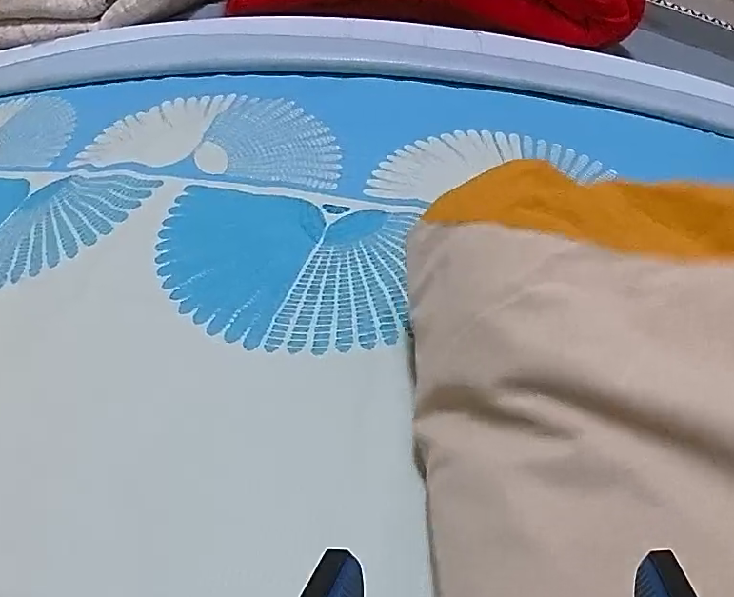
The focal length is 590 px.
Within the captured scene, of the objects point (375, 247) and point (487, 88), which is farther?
point (487, 88)

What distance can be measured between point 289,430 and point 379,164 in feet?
0.867

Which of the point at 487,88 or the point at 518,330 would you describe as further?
the point at 487,88

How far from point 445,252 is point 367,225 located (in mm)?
161

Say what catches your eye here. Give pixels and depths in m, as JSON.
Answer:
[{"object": "bed cover", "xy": [27, 429], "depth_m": 0.302}]

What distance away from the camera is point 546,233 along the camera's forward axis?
25.2cm

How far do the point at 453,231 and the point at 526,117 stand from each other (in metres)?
0.357

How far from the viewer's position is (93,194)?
462 millimetres

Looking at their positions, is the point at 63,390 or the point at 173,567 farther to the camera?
the point at 63,390

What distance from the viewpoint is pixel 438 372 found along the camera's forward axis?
252mm

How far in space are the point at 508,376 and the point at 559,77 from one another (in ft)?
1.731

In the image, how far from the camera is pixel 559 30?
0.695 m

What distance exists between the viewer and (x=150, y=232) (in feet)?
1.389

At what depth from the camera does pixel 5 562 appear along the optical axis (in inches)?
9.68

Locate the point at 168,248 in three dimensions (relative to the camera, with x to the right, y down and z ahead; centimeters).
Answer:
(-14.5, -4.0, 41.0)

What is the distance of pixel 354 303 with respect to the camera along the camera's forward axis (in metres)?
0.373

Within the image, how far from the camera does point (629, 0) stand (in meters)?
0.652

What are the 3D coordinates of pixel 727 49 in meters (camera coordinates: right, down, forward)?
(0.645, -0.518, 0.905)
